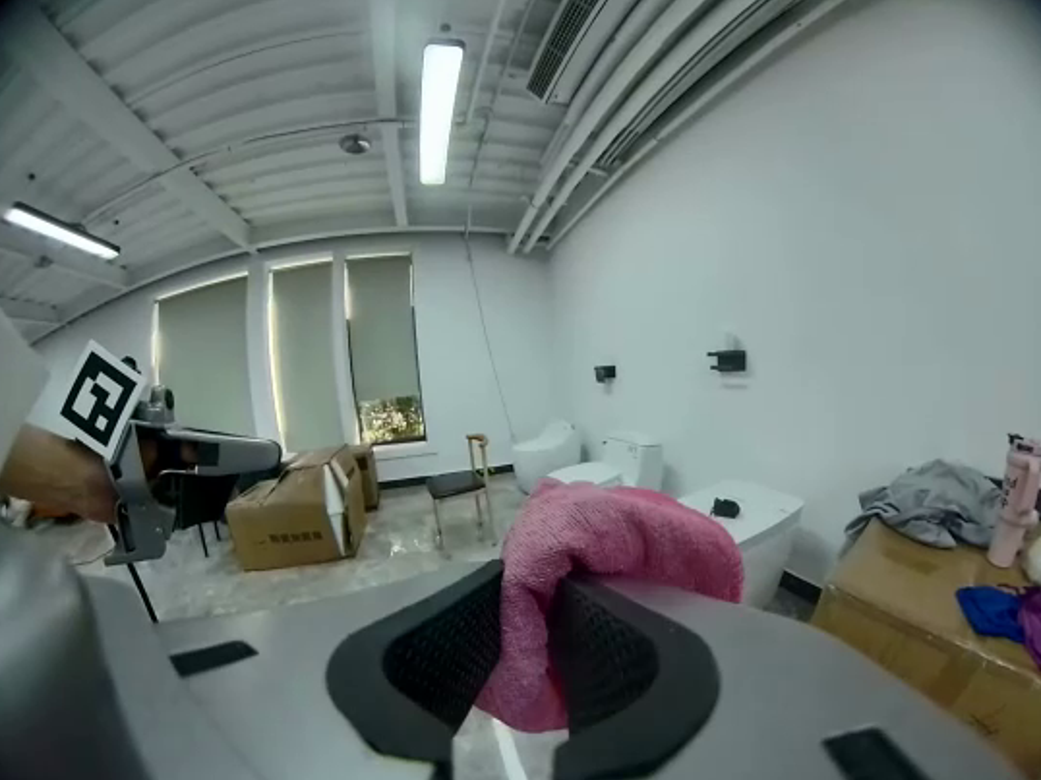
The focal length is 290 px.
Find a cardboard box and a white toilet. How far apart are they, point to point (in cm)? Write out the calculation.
Cardboard box: at (304, 515), depth ≈ 147.0 cm
White toilet: at (558, 448), depth ≈ 256.0 cm
Offset across the image ≈ 164.4 cm
Depth offset = 256.0 - 147.0 = 109.0 cm
Distance = √(offset across the image² + depth offset²) = √(164.4² + 109.0²) = 197.3 cm
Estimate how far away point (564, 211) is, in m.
2.53
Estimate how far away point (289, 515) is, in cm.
143.4
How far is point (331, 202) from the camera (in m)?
2.03
